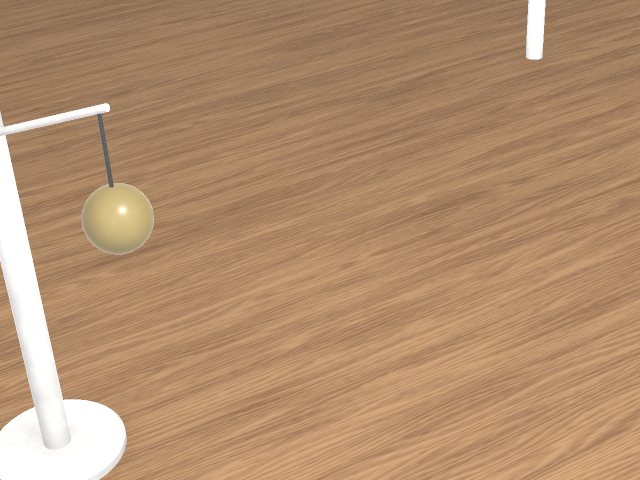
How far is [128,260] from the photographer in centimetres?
136.2

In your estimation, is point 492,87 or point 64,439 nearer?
point 64,439

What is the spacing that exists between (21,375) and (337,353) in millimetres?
338

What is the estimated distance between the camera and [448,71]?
1.828m

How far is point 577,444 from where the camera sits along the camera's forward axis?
103.5 cm

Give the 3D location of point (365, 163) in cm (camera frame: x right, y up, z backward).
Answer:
(6.4, 10.8, -155.6)

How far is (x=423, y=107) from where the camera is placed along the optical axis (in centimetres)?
171.0

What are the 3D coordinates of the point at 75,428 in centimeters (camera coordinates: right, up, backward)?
(-23.8, -18.4, -107.0)

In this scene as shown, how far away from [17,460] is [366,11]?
1.303 metres

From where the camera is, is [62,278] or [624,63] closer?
[62,278]

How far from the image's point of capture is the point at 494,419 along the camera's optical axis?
1.072 metres

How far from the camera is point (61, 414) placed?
3.386ft

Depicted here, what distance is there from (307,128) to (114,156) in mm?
291

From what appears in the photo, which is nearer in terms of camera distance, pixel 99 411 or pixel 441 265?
pixel 99 411

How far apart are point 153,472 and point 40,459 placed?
0.353 ft

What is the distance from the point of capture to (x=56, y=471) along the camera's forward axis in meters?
1.019

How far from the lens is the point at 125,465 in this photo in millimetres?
1042

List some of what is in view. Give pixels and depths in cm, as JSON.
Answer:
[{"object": "ball", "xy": [117, 218], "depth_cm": 84.4}]
